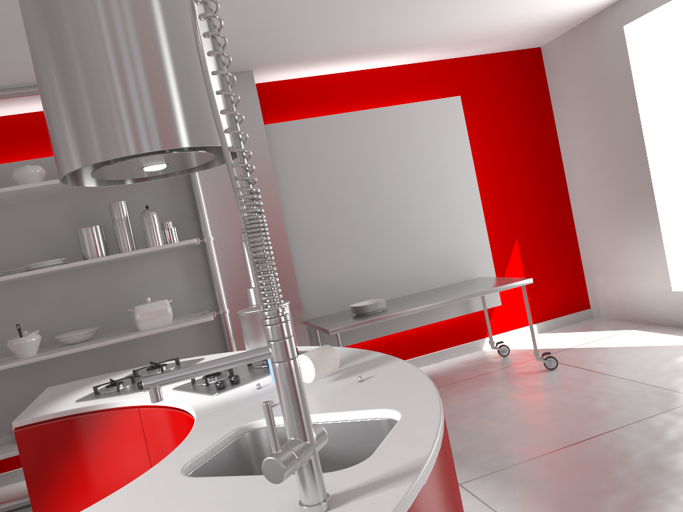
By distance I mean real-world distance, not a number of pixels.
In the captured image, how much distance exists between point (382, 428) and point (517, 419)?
242 centimetres

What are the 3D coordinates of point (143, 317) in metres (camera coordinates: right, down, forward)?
(-1.27, 0.39, 3.80)

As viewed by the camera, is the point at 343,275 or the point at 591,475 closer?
the point at 591,475

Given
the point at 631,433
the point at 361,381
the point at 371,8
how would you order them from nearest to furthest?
the point at 361,381
the point at 631,433
the point at 371,8

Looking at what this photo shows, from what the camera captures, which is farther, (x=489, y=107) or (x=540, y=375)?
(x=489, y=107)

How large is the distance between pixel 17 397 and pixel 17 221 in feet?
3.92

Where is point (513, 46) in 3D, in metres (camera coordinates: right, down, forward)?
(1.54, -1.88, 5.30)

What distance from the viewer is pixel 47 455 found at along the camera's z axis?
2.02 meters

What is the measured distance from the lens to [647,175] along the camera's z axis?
466cm

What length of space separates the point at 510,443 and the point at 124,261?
2825mm

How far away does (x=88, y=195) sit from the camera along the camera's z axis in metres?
4.14

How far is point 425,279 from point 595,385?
5.09 ft

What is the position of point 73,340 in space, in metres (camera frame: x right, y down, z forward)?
(-1.72, 0.54, 3.79)

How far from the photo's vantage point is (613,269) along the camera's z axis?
17.2 ft

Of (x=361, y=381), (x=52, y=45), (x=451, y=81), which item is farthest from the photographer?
(x=451, y=81)

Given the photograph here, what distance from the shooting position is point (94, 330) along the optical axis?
388cm

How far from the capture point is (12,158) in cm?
428

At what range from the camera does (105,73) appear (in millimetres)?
1828

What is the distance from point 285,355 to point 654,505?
6.86 ft

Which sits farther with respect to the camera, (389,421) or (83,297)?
(83,297)

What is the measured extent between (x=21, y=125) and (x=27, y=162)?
0.45 metres

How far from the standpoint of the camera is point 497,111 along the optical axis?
17.7 ft

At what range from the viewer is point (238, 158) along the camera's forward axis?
88cm
